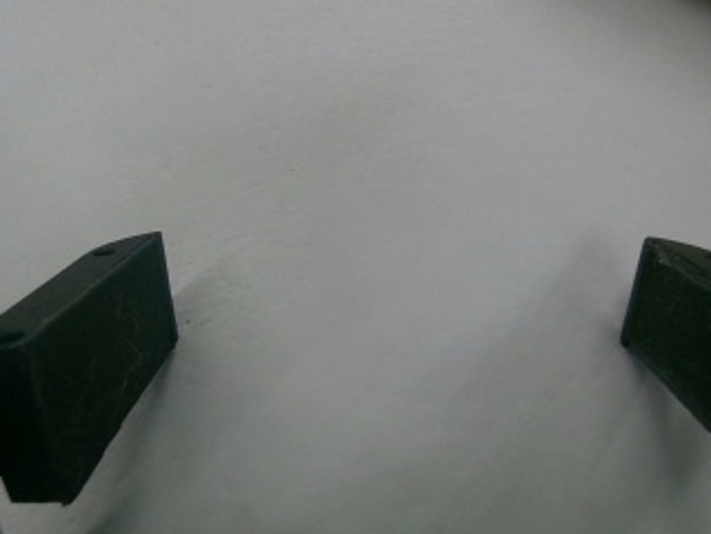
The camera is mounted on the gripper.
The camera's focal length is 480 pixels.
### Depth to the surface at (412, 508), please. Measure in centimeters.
Depth: 8.6 centimeters.

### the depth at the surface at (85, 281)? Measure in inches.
It's roughly 2.8 inches from the lens.

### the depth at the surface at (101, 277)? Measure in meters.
Estimated at 0.072 meters.

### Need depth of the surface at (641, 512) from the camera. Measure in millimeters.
It's roughly 85 millimeters from the lens.

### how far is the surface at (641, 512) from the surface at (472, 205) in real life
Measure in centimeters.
6.9 centimeters or so.

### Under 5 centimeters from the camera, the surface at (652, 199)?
no

